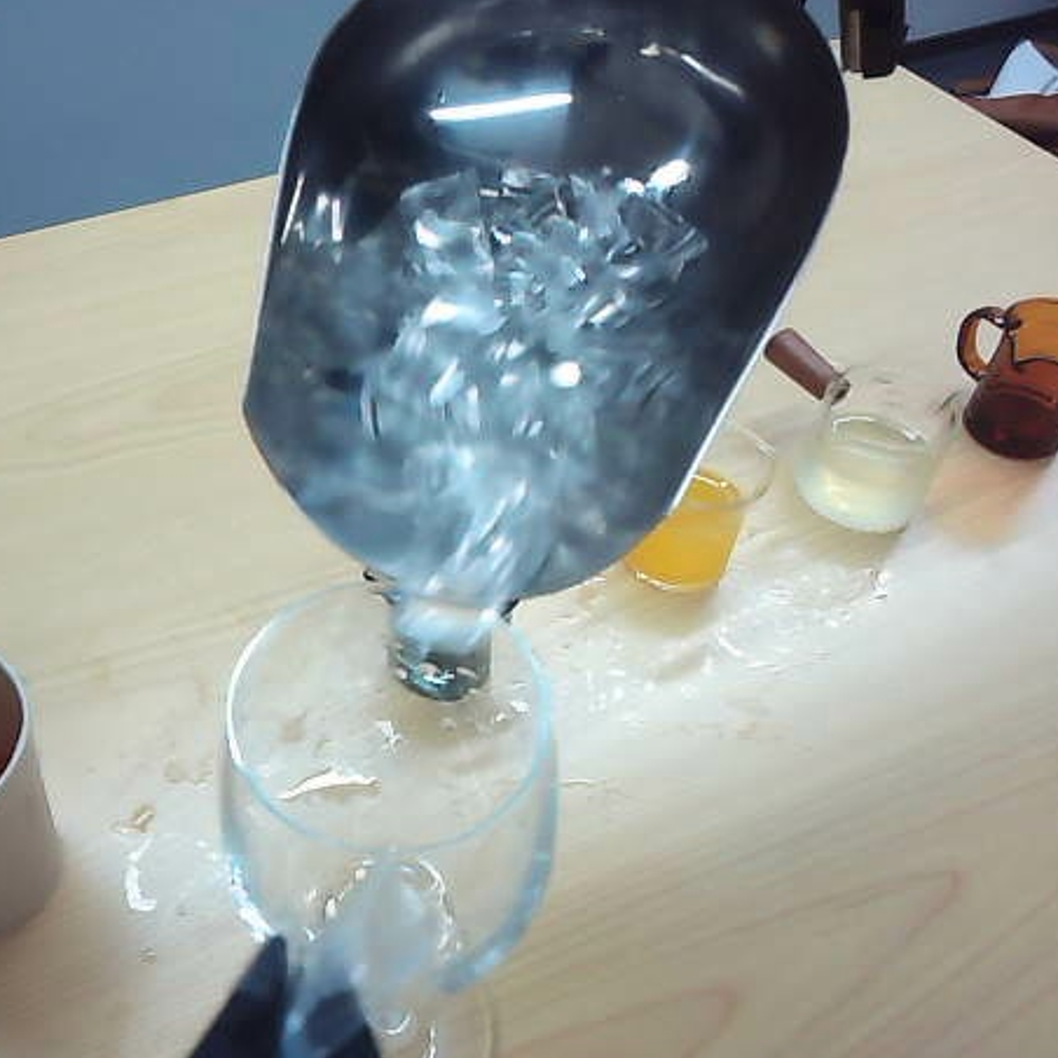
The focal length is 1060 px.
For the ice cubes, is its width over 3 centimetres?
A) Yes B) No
A
